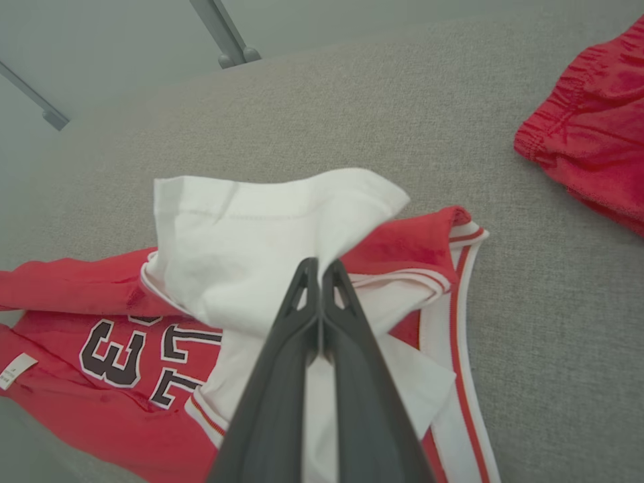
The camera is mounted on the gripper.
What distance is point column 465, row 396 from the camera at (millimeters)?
151 mm
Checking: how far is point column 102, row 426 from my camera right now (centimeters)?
21.3 cm
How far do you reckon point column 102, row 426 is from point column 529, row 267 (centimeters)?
27.7 cm
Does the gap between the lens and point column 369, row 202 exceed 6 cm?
yes
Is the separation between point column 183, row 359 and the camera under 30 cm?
yes
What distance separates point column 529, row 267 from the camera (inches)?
6.6 in
